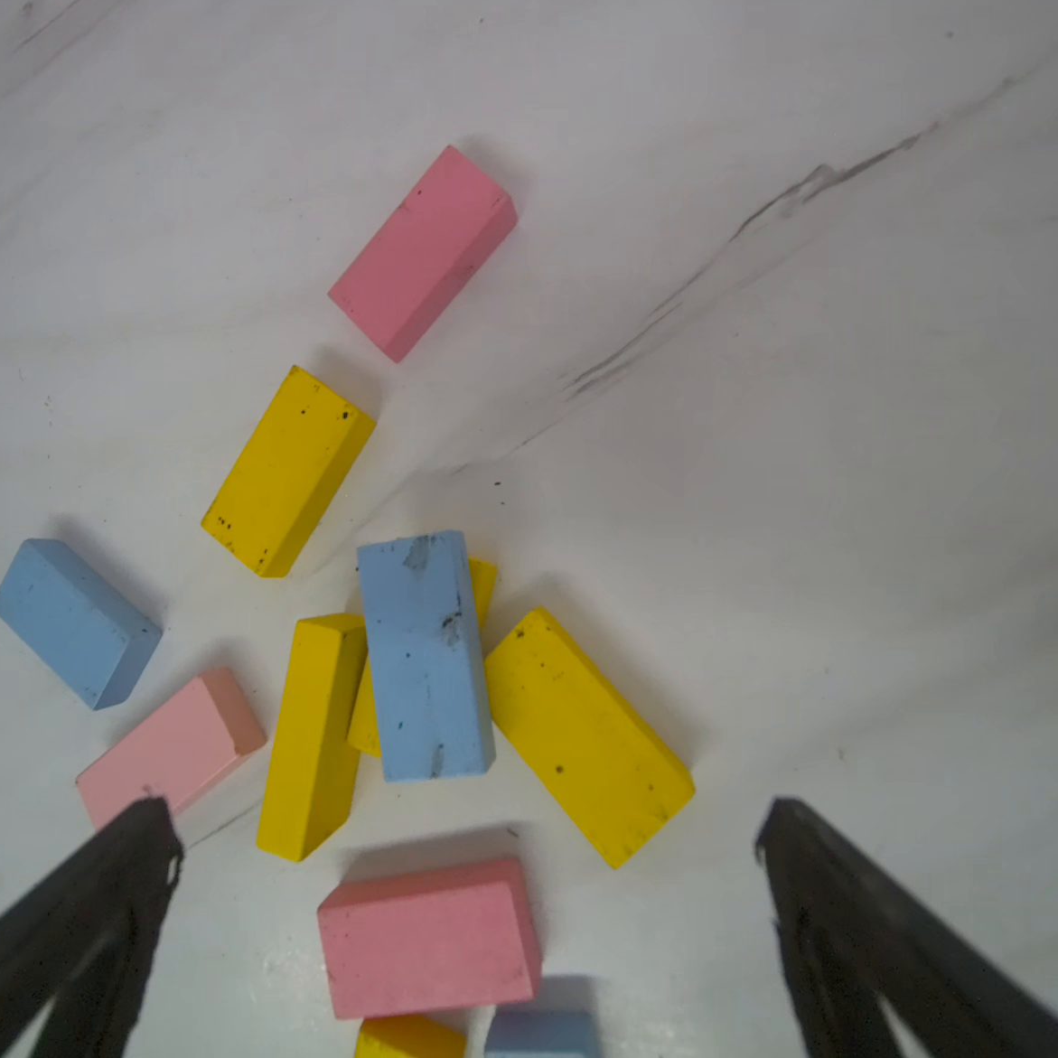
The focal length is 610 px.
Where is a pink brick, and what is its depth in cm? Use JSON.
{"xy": [195, 738], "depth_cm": 19.7}
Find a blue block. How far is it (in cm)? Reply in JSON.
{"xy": [69, 614], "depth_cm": 21.6}
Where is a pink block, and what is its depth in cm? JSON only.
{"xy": [454, 219], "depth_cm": 19.3}
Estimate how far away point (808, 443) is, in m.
0.174
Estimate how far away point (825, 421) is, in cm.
17.3
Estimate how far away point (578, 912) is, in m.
0.176
